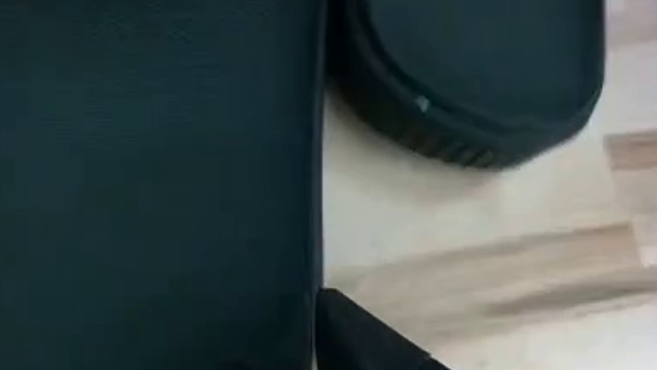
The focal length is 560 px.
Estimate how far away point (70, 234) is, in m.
0.137
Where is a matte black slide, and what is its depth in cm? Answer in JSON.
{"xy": [466, 57], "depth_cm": 15.0}
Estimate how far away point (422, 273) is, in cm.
15.8
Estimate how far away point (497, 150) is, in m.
0.154
